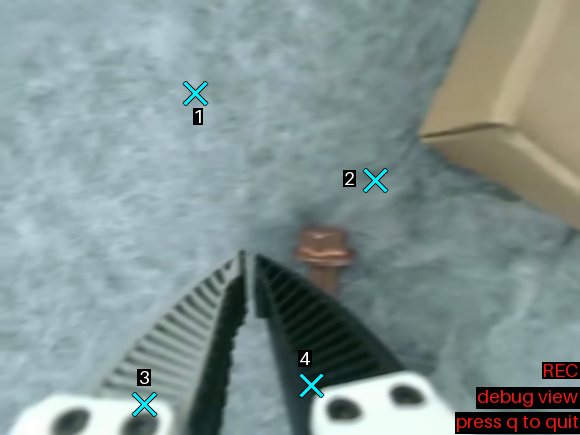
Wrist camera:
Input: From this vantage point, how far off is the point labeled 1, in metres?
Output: 0.125m
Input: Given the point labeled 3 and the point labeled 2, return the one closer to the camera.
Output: the point labeled 3
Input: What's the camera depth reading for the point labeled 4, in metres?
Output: 0.080m
